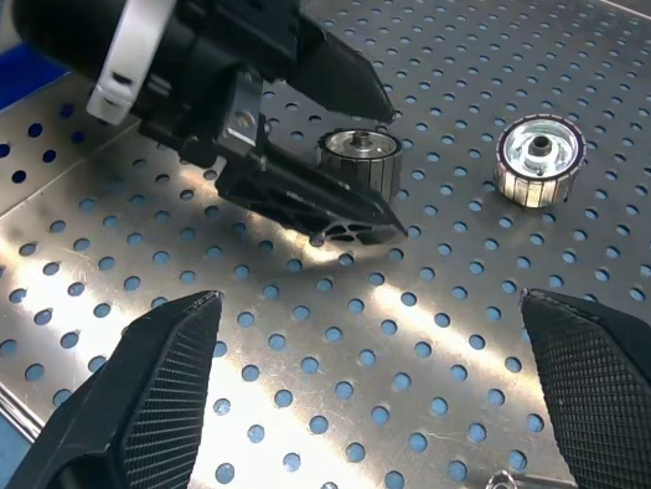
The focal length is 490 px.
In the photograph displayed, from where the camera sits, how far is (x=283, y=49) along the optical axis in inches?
6.27

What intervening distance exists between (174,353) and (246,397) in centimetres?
10.7

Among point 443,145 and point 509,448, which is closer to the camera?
point 509,448

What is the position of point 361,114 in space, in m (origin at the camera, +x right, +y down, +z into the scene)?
(0.016, -0.059, 0.223)

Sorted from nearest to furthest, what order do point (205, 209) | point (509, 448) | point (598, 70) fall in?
point (509, 448)
point (205, 209)
point (598, 70)

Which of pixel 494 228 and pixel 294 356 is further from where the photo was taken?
pixel 494 228

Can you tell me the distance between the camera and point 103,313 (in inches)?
7.42

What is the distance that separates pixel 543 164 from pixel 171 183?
0.560 ft

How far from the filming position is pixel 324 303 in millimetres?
199

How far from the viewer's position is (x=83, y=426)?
0.059 metres

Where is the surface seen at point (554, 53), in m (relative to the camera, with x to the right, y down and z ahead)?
(0.146, -0.121, 0.315)

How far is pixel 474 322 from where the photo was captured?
20.0 centimetres

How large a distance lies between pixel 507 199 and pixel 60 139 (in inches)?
8.23

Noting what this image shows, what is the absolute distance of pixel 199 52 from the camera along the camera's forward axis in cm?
14.6

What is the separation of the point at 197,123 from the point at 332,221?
62 mm

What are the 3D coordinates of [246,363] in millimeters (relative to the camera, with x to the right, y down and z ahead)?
(-30, 44, 183)

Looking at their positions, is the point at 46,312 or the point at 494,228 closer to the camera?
the point at 46,312

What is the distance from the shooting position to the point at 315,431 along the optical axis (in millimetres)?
171

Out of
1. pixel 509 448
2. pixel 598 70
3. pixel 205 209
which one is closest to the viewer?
pixel 509 448

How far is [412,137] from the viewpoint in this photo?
0.259m

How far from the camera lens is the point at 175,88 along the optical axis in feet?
0.488

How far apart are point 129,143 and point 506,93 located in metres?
0.211

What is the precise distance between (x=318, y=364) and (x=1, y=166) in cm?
15.1
